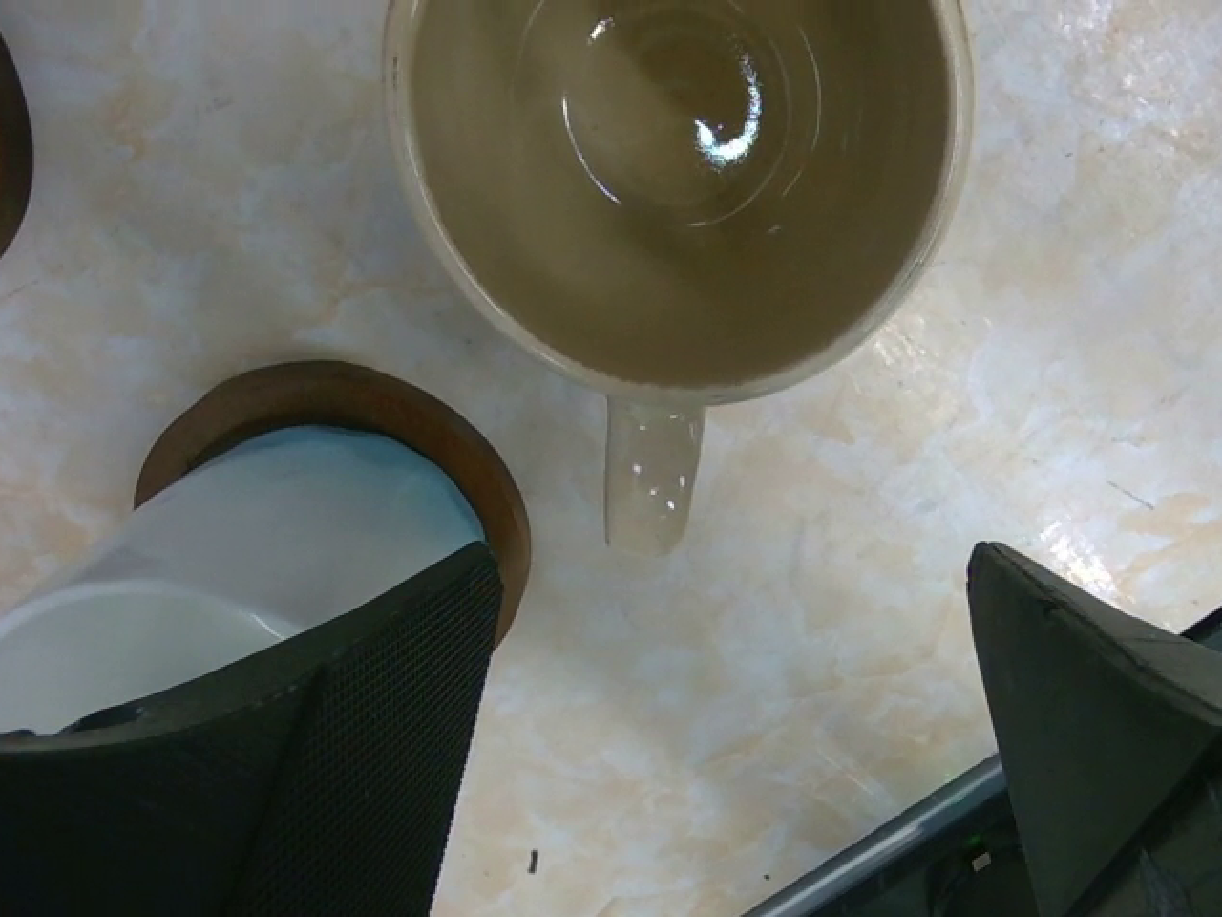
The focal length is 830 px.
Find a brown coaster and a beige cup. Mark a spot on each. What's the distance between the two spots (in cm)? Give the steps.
Brown coaster: at (323, 392), depth ≈ 22.0 cm
Beige cup: at (676, 157), depth ≈ 20.3 cm
Difference in the image plane ≈ 11.1 cm
Depth difference = 22.0 − 20.3 = 1.7 cm
Distance = √(difference in the image plane² + depth difference²) = √(11.1² + 1.7²) = 11.2 cm
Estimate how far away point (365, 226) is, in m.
0.212
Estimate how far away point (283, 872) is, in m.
0.078
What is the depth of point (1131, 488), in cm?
25.7
